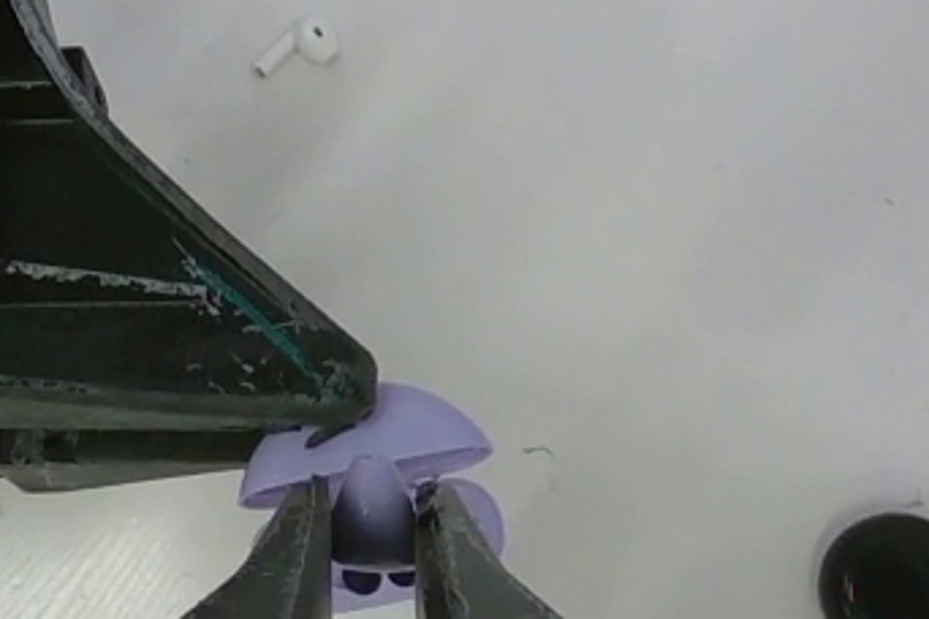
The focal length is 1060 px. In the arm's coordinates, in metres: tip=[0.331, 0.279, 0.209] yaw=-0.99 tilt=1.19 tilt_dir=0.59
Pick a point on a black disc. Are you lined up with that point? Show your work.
Black disc: at (900, 585)
Spot straight below the gripper: (378, 503)
Offset right in the image ≈ 0.158 m
Offset up in the image ≈ 0.009 m, after correcting for the viewing angle (in raw pixels, the point is below the landing spot)
Image right, in the arm's axes = (cos(yaw), sin(yaw)) = (cos(-0.99), sin(-0.99)) = (0.549, -0.836)
Image up, in the arm's axes = (-sin(yaw), cos(yaw)) = (0.836, 0.549)
Move = offset right × image right + offset up × image up = 0.158 × (0.549, -0.836) + 0.009 × (0.836, 0.549) = (0.094, -0.127) m
Goal = tip + move = (0.331, 0.279) + (0.094, -0.127) = (0.425, 0.152) m
Distance to move = √(0.094² + (-0.127)²) = 0.158 m
Lined up (within 0.02 m)? 0.158 ≥ 0.02, so no
